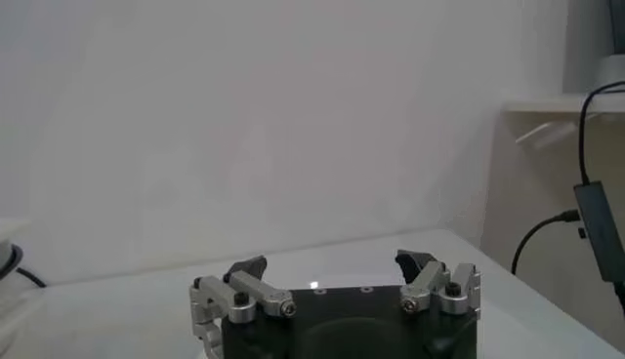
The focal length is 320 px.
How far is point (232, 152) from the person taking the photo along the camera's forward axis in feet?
1.755

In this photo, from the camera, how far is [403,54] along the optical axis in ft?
1.675

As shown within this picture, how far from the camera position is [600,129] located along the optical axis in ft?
1.569

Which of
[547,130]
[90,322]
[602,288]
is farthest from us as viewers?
[602,288]

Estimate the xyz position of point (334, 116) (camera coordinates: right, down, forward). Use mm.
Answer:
(32, -113, 531)

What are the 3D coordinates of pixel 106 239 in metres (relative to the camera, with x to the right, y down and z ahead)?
(-0.364, 0.094, 0.558)

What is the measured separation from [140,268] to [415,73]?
587 mm

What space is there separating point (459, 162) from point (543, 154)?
0.136 m

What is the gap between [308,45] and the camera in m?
0.496

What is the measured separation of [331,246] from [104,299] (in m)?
0.374

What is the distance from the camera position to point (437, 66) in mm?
520

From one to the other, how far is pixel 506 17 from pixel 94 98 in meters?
0.662

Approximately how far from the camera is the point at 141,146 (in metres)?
0.520

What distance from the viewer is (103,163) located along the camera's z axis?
1.714 feet

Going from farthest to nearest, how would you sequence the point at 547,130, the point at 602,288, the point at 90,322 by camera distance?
the point at 602,288 > the point at 547,130 > the point at 90,322

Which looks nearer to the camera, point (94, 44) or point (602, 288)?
point (94, 44)

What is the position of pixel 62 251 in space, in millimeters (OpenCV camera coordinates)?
(-439, 114, 552)

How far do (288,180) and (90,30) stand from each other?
0.372m

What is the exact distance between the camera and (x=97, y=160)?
1.706ft

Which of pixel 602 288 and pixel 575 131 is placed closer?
pixel 575 131

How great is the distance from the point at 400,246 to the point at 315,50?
0.350m

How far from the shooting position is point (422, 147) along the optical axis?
1.826 ft

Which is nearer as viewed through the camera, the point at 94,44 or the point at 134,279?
the point at 94,44
